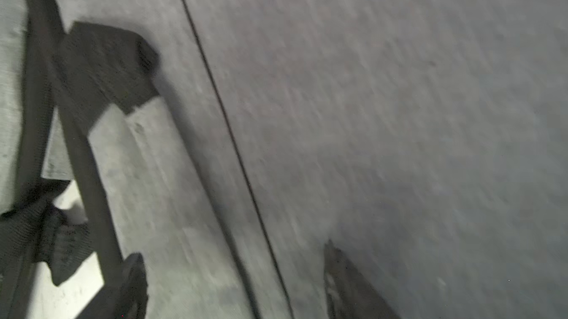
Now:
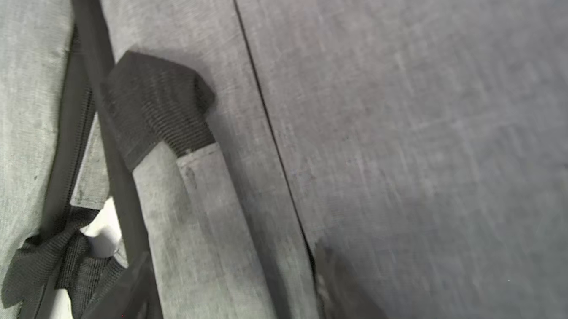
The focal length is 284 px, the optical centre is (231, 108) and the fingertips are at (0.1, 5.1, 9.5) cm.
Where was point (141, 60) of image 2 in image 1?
[88, 29]
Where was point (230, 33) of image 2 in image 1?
out of view
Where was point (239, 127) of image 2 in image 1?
[183, 81]
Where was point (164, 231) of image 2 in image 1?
[121, 188]
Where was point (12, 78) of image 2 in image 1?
out of view
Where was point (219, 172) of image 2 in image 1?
[165, 122]
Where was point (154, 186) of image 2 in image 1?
[108, 146]
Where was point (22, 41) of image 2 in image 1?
out of view
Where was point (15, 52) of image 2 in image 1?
out of view
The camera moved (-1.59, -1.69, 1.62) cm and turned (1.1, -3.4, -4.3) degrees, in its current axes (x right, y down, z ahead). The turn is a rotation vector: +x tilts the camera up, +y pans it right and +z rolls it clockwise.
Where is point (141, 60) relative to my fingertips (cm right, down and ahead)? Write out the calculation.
In image 1: (88, 29)
Lens distortion: small
With the camera's turn undone = (88, 29) rotated by (-1.1, 3.4, 4.3) degrees = (115, 27)
Shift in y = 27 - 60 = -33 px
Pixels from centre = 27 - 108 = -81 px
Depth = (focal length * move down - pixels from centre * move ahead) / shift = (284 * (-1.69) - (-81) * 1.62) / (-33) = (-479.96 - (-131.22)) / (-33) = -348.74 / (-33) = 10.6 cm
Right of the camera = (x - centre x) * depth / focal length = (141 - 231) * 10.6 / 284 = -3.4 cm
Down from the camera = (y - centre y) * depth / focal length = (60 - 108) * 10.6 / 284 = -1.8 cm
From the fingertips = (right, down, depth) - fingertips = (-3.4, -1.8, 10.6) - (0.1, 5.1, 9.5) = (-3.5, -6.9, 1.1) cm
Between the fingers? no
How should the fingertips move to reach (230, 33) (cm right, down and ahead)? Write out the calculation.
In image 1: out of view, so can't triangulate
Depth by eye ~ 10.5 cm
Right of the camera ~ 0.0 cm
Down from the camera ~ -2.6 cm
From the fingertips = (right, down, depth) - fingertips = (0.0, -2.6, 10.5) - (0.1, 5.1, 9.5) = (-0.1, -7.7, 1.0) cm
Between the fingers? no
